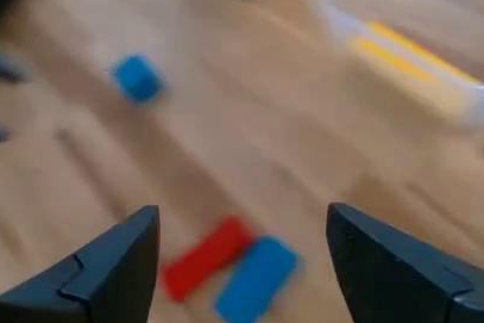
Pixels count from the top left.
<question>In what sideways direction, relative to this photo, does the blue block at pixel (268, 265) have to be moved to line up with the gripper?</question>
<answer>left</answer>
<question>To increase the distance from the blue block at pixel (268, 265), which vertical direction in the image should the gripper take?</question>
<answer>up</answer>
<question>With respect to the red block at pixel (225, 243), what is the relative position of the blue block at pixel (268, 265) along the camera's left/right, up/down and forward/back axes? I need it in cm.</question>
<answer>right by 2.7, down by 0.8 and back by 2.7</answer>
